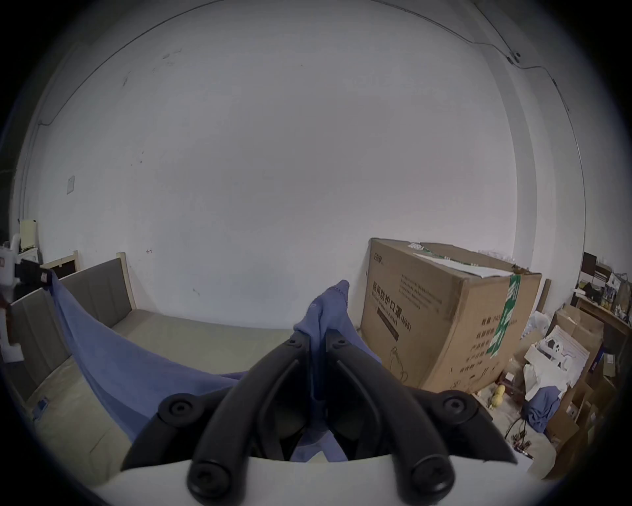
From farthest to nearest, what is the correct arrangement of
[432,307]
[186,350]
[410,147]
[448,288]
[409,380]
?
[410,147] → [186,350] → [409,380] → [432,307] → [448,288]

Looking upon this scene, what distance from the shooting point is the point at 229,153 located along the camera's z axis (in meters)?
0.773

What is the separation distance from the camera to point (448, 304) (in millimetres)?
349

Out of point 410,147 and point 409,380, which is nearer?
point 409,380

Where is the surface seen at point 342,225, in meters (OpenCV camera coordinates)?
(0.128, -0.135, 0.888)

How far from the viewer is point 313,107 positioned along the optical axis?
752mm

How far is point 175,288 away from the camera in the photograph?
2.886ft

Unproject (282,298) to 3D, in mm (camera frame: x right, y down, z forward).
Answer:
(-169, 234, 938)

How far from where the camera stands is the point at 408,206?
88.6cm

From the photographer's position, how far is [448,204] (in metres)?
0.895

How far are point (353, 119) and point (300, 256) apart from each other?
748mm

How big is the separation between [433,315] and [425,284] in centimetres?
9.0

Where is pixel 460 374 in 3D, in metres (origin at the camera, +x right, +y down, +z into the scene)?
(0.427, 0.359, 0.368)

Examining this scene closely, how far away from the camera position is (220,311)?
36.39 inches

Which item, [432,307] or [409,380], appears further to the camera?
[409,380]

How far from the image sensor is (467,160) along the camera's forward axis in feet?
2.743

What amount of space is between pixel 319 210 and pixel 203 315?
0.870 meters

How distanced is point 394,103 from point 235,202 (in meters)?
1.008

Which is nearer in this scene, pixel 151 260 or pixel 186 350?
pixel 186 350

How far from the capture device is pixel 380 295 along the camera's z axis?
0.759 metres

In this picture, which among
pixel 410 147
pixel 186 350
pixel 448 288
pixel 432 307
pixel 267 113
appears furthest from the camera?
pixel 410 147

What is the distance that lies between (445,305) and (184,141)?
4.242ft

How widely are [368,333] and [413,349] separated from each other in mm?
417
